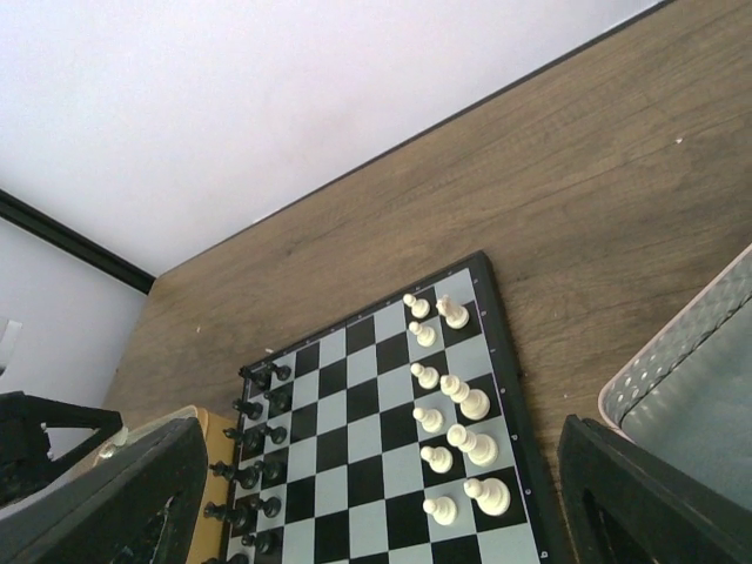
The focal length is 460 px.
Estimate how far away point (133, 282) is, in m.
0.87
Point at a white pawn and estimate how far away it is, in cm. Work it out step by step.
Position in the image: (491, 496)
Edge pixels: (478, 503), (501, 481)
Apparent size = sqrt((501 - 478)**2 + (503 - 481)**2) = 32 px
Physical size ~ 1.9 cm
Depth = focal length * physical size / apparent size = 460 * 1.9 / 32 = 27.3 cm
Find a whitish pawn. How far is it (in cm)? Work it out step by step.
Position in the image: (418, 306)
Edge pixels: (405, 294), (425, 314)
Apparent size = sqrt((425 - 405)**2 + (314 - 294)**2) = 28 px
Physical size ~ 2.4 cm
Depth = focal length * physical size / apparent size = 460 * 2.4 / 28 = 39.4 cm
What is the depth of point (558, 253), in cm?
34.9
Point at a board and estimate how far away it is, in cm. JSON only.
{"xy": [354, 484], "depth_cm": 33.5}
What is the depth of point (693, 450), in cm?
23.6
